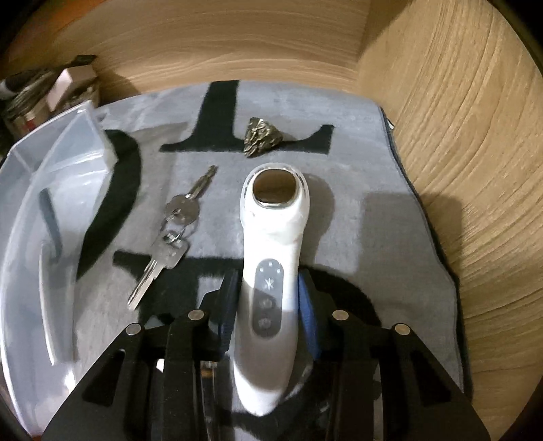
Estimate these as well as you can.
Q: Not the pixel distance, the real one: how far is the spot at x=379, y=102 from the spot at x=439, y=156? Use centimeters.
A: 12.1 centimeters
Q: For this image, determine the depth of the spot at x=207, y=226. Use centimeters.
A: 14.2 centimeters
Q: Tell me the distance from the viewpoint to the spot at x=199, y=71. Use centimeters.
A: 24.9 centimeters
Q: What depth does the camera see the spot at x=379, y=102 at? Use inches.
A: 8.0 inches
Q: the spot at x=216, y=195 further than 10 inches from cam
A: No
